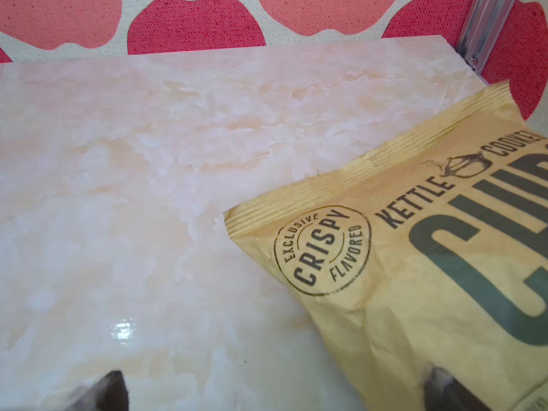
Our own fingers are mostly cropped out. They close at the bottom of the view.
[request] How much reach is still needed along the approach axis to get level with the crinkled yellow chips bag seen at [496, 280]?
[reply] 23 mm
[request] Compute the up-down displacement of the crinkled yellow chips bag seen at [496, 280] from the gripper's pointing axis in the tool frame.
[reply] 23 mm up
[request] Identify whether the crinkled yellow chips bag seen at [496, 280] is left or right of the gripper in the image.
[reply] right
